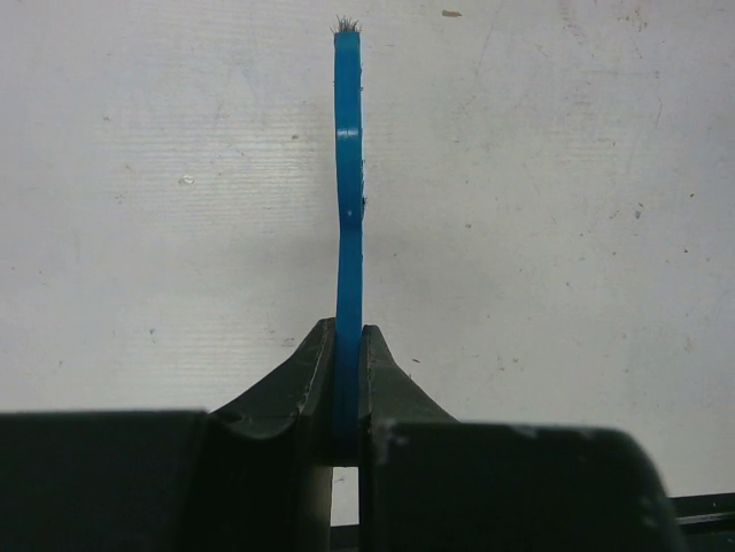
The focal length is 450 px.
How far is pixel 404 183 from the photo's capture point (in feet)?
0.953

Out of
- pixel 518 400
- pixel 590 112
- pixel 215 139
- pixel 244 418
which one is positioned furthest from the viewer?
pixel 518 400

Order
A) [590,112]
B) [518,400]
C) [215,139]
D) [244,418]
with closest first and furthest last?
[244,418] < [215,139] < [590,112] < [518,400]

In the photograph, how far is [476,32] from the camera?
11.08 inches

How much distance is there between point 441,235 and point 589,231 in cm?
10.6

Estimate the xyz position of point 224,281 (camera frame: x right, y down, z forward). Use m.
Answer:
(-0.089, 0.000, 0.286)

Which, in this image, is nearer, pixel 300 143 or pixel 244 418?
pixel 244 418

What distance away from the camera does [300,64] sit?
272mm

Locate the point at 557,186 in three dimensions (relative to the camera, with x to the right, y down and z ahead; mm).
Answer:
(130, -63, 303)

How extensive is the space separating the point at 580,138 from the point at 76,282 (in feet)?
1.105

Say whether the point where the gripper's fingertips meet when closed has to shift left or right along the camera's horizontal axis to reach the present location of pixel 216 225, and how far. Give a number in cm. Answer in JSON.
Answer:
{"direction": "left", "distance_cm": 8.7}

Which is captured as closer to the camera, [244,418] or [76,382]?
[244,418]

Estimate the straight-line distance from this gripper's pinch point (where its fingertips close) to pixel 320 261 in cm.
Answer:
14.7

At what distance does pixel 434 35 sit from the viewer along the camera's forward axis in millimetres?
279

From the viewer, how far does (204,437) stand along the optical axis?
0.041m

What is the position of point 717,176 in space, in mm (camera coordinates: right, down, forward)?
(249, -74, 316)

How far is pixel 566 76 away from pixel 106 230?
12.12 inches

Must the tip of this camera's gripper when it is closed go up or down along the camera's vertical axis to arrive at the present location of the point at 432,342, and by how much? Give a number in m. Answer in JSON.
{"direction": "down", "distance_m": 0.024}

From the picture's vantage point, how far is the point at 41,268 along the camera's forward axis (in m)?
0.272

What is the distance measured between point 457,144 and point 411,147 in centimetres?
3.0

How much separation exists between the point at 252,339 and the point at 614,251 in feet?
0.843

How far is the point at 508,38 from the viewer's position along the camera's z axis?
0.284 metres

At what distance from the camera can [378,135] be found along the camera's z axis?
0.931ft

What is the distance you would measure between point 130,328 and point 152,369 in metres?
0.030

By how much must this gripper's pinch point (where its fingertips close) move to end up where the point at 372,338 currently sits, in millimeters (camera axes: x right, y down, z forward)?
(7, -1, -22)

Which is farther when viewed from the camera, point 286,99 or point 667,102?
point 667,102

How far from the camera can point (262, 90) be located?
0.271 metres
